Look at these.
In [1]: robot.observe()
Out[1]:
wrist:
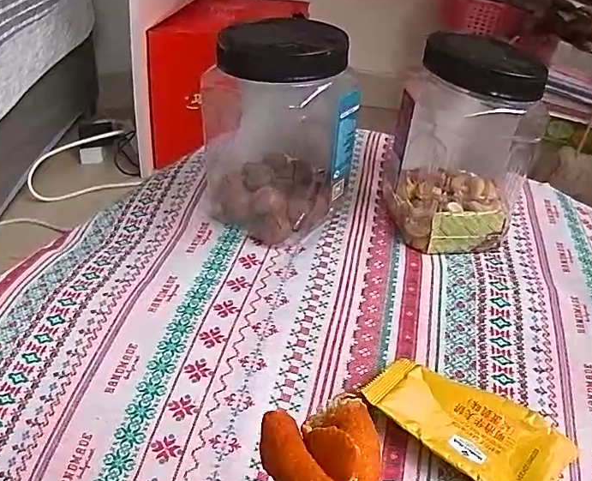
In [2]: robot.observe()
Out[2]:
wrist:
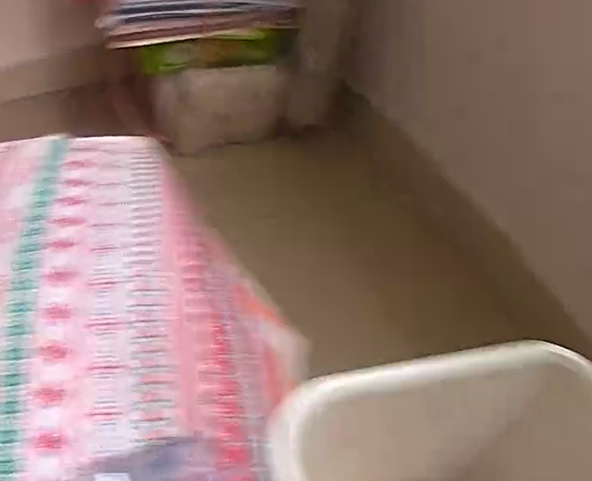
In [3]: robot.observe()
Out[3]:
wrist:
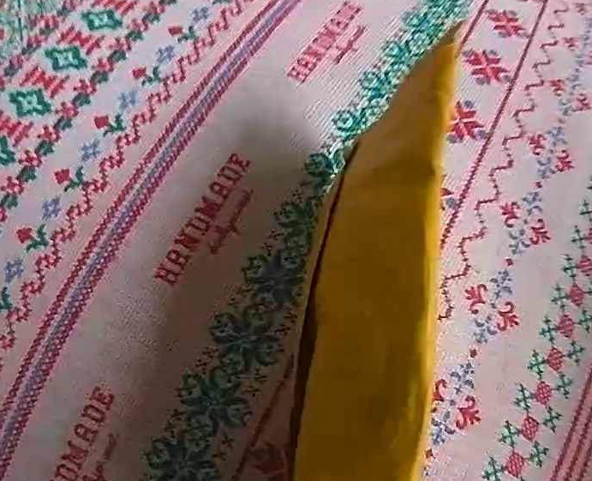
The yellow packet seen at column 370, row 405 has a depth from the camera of 3.4 inches.
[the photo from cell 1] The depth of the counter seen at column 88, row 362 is 12.6 inches.
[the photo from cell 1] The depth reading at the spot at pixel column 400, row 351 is 13.5 inches.
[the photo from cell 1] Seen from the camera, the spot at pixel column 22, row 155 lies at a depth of 34.8 inches.
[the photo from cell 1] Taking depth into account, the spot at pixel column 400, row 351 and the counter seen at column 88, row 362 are 8.2 inches apart.
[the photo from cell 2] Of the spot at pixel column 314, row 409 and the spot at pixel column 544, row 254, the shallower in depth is the spot at pixel column 314, row 409.
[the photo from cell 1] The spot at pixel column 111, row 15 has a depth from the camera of 43.2 inches.
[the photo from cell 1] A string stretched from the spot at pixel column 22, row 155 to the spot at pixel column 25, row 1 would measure 11.3 inches.
